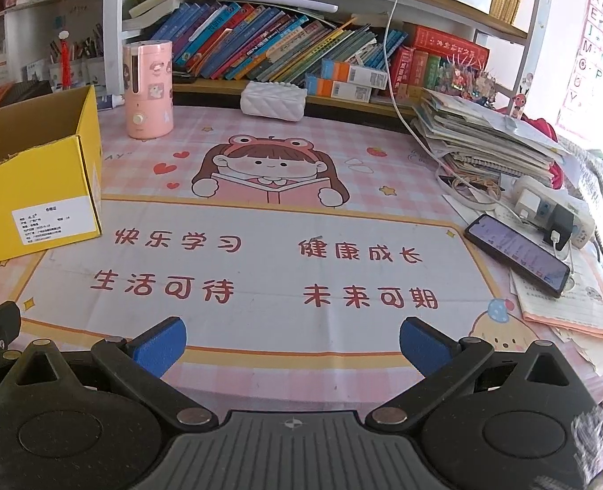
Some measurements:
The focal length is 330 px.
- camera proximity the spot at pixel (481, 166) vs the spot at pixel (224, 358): the spot at pixel (224, 358)
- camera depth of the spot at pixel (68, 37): 28 in
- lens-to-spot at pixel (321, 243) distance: 14 in
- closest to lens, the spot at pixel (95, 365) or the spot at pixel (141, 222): the spot at pixel (95, 365)
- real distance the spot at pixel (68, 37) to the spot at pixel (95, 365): 47 in
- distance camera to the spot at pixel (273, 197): 16 in
